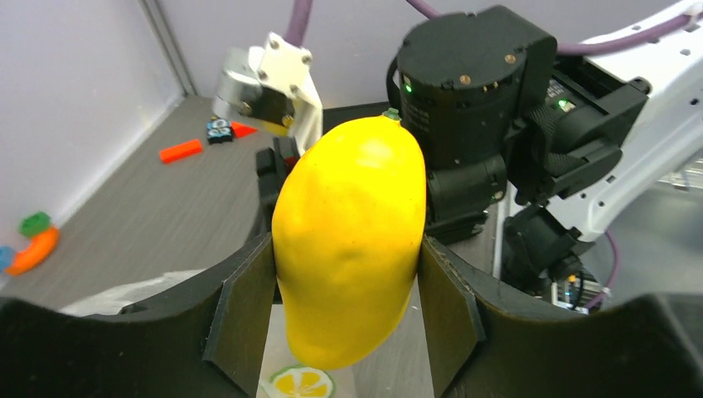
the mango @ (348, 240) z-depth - 118 millimeters
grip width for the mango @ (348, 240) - 54 millimeters
